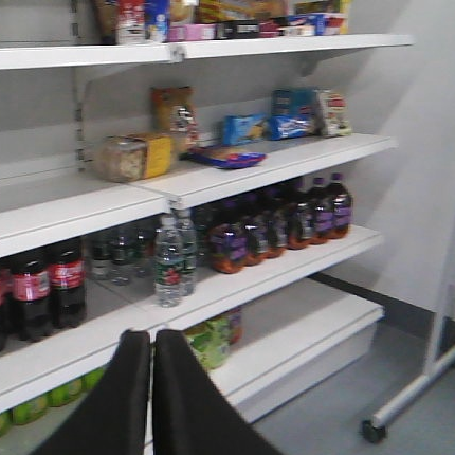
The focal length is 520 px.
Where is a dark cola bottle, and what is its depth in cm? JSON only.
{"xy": [67, 274], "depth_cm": 111.1}
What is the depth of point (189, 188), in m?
1.162
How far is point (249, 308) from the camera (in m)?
1.780
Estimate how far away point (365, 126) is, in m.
1.889
